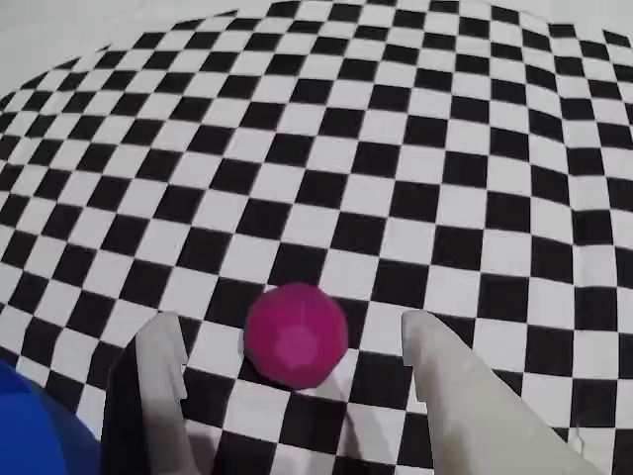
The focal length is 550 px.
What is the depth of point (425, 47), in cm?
28.8
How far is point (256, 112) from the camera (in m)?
0.26
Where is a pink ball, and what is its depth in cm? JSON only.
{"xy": [295, 331], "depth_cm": 16.0}
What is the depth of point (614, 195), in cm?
22.4
